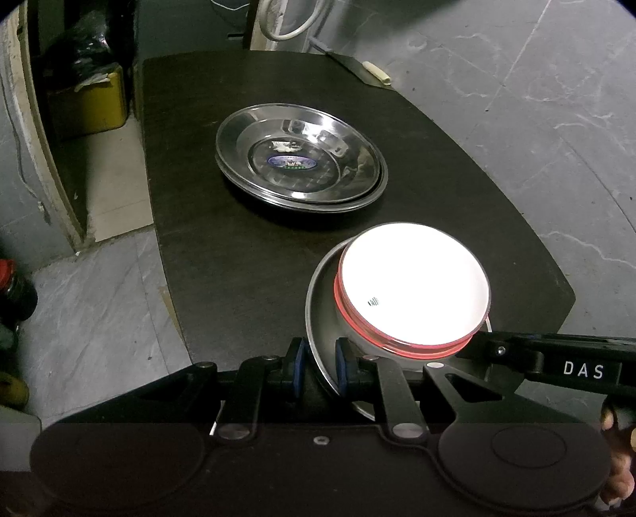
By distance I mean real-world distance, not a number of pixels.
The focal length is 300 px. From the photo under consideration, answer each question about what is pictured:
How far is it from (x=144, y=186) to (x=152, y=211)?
4.015 ft

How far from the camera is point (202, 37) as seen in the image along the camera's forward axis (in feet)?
2.713

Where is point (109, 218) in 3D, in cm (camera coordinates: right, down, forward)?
(-91.9, -23.6, 103.1)

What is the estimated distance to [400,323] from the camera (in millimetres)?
140

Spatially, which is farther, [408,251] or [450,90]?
[450,90]

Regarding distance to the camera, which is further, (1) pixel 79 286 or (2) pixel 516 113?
(1) pixel 79 286

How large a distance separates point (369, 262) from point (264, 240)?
10.7cm

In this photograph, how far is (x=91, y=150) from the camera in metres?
1.182

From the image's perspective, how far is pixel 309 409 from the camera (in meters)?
0.173

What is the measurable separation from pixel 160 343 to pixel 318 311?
91.4cm

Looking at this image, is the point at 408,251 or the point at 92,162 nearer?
the point at 408,251

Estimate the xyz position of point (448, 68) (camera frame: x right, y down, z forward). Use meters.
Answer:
(0.236, -0.384, 0.420)

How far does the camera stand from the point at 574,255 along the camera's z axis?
341 mm

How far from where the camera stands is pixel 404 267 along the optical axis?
16.1 centimetres

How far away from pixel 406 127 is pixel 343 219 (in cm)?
27.9

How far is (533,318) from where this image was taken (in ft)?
0.919

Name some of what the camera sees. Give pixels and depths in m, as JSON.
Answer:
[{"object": "small steel plate", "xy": [324, 302], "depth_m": 0.159}, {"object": "bench", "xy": [238, 254], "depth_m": 0.223}, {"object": "white bowls", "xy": [413, 282], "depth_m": 0.156}]

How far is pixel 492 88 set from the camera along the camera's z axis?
0.368m
